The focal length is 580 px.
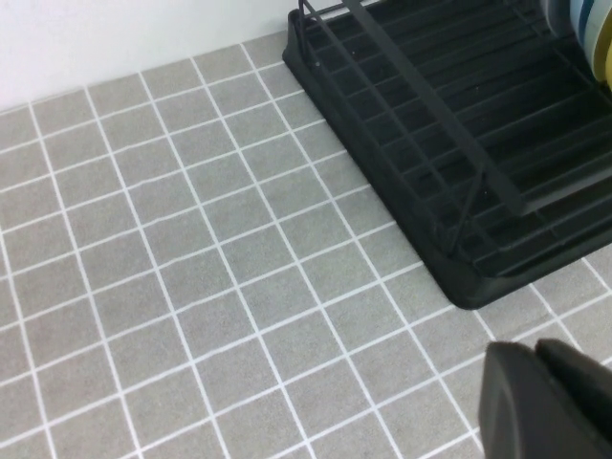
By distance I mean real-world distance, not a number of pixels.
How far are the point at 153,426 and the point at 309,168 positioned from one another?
23.8 centimetres

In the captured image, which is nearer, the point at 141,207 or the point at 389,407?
the point at 389,407

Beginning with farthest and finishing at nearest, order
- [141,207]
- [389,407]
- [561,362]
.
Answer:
[141,207]
[389,407]
[561,362]

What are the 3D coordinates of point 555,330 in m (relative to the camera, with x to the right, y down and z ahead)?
(0.179, 0.066, 0.413)

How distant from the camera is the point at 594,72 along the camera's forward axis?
0.45 metres

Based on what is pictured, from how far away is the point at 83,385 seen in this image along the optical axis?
0.40 m

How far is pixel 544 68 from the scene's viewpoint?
535 mm

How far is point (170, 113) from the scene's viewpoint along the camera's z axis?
1.722ft

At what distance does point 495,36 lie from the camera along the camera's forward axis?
556mm

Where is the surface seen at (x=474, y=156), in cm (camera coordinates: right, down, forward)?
(10.0, -4.7, 33.8)

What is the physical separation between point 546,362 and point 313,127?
17.13 inches

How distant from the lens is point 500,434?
0.327ft

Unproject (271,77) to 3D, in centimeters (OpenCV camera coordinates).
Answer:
(-3.0, -15.2, 54.8)

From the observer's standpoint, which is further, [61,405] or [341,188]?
[341,188]

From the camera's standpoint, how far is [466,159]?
0.49 meters

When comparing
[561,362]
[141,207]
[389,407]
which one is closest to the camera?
[561,362]

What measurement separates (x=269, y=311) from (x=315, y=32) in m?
0.28

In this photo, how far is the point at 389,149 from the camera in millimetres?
487

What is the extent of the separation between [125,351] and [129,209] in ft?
0.40

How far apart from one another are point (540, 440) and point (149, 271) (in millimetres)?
393

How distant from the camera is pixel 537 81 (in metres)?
0.53

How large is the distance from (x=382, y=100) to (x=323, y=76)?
4.08 inches

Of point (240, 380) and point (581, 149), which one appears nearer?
point (240, 380)
